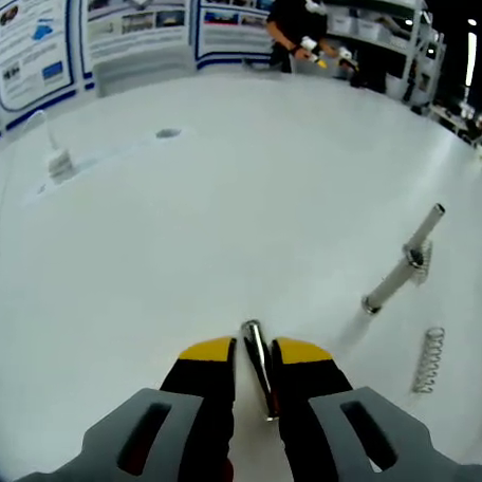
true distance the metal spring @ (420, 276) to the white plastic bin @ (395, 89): 228cm.
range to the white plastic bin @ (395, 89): 147cm.
